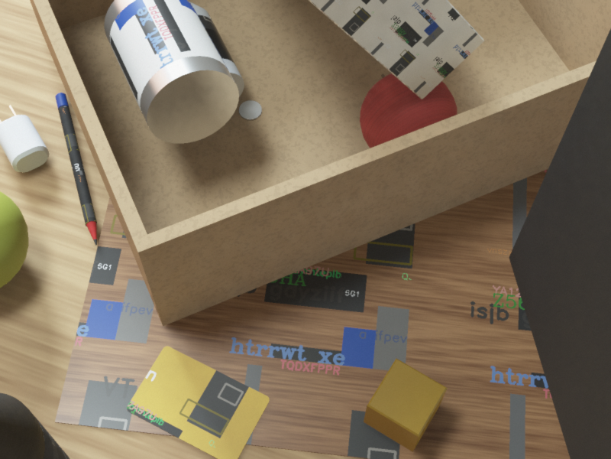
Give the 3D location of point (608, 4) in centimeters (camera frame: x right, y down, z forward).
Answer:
(22.6, -16.8, 70.8)

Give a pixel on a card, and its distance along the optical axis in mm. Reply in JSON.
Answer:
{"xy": [198, 405], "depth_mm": 660}

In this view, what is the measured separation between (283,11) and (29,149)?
0.818 feet

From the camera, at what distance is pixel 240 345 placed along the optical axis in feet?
2.236

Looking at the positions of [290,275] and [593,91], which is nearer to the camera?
[593,91]

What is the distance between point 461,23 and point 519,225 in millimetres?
169

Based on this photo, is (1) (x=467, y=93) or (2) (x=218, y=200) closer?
(2) (x=218, y=200)

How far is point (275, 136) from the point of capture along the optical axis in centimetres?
76.2

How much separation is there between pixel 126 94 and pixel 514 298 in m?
0.352

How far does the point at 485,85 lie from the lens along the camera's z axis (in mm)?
787

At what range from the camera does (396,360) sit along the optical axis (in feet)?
2.086

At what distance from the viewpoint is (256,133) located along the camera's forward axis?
30.04 inches

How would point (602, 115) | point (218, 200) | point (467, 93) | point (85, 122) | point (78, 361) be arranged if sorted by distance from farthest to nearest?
point (467, 93)
point (218, 200)
point (78, 361)
point (85, 122)
point (602, 115)

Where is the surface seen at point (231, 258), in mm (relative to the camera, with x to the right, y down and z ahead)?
(-51, 20, 644)

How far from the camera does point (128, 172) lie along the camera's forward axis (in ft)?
2.445

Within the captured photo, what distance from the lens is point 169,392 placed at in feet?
2.179

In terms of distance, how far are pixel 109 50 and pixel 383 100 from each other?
252 millimetres

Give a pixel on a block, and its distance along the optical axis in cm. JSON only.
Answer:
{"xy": [404, 405], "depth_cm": 62.1}

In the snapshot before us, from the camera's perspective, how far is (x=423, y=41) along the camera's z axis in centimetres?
64.7
